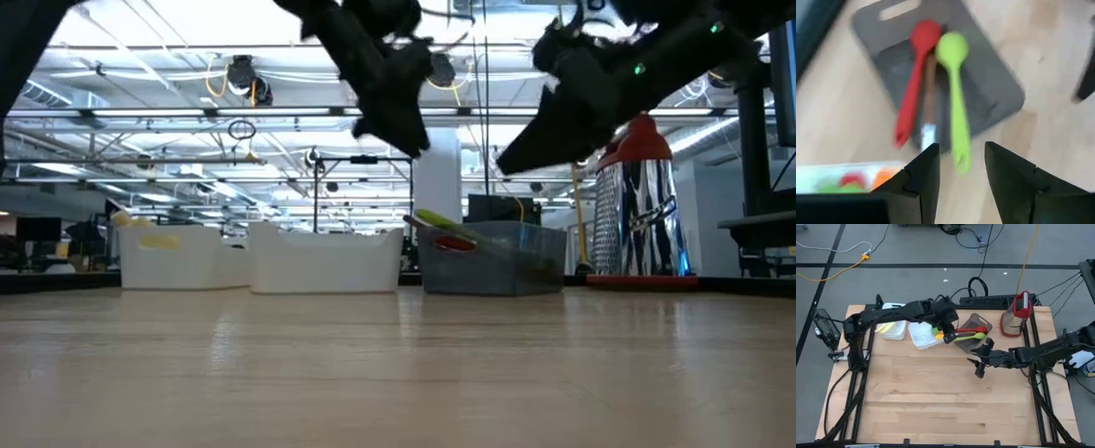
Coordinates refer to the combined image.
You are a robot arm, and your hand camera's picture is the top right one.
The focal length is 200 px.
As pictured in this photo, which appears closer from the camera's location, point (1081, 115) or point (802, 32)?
point (802, 32)

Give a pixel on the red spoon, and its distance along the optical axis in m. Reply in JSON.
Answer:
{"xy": [911, 93], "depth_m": 0.222}

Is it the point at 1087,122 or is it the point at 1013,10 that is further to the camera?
the point at 1013,10

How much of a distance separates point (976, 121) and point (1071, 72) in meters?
0.182

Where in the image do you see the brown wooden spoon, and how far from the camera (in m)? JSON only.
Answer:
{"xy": [930, 74], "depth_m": 0.250}

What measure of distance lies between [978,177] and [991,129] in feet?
0.223

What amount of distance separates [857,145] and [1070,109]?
313 millimetres

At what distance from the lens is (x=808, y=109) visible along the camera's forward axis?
264 mm

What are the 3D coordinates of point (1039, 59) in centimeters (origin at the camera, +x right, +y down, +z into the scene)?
(15.0, -8.5, 32.6)

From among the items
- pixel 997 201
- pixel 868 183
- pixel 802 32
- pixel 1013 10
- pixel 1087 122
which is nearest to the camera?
pixel 997 201

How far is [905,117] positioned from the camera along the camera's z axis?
0.205 metres

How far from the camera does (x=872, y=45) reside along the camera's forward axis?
291 millimetres

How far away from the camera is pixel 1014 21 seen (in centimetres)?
34.0

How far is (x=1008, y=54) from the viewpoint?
1.058 feet

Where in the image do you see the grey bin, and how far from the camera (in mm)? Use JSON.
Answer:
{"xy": [994, 70], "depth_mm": 312}

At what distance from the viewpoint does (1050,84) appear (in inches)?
12.46

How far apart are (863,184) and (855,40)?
205 mm

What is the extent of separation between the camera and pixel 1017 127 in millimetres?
292

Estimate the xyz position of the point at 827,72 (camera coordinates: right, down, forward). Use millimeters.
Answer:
(-166, -56, 280)

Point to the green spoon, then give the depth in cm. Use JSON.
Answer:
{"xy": [955, 106], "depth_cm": 21.1}

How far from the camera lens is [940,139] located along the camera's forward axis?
0.269m
